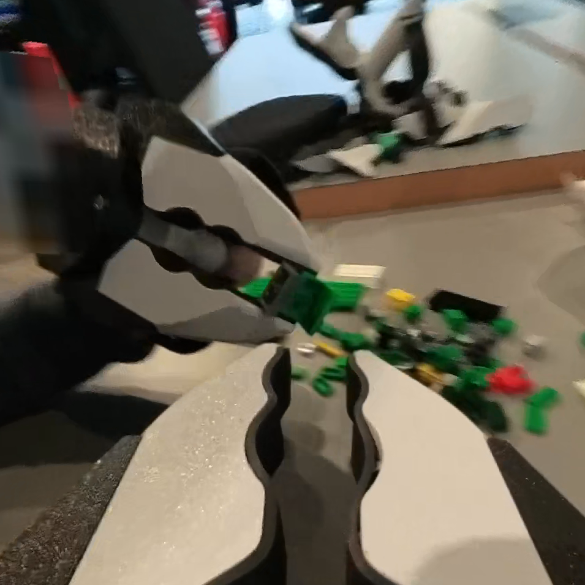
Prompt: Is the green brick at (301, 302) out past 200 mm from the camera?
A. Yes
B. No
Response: B.

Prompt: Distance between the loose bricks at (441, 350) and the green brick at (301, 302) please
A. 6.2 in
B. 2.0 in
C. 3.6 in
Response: A.

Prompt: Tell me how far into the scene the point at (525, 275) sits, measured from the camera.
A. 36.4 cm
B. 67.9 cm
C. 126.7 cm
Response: A.

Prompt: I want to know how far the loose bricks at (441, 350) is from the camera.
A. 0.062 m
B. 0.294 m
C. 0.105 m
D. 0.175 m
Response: B.

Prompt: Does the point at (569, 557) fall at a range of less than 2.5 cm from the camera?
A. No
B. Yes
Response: A.

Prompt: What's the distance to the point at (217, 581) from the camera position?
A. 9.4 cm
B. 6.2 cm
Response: B.

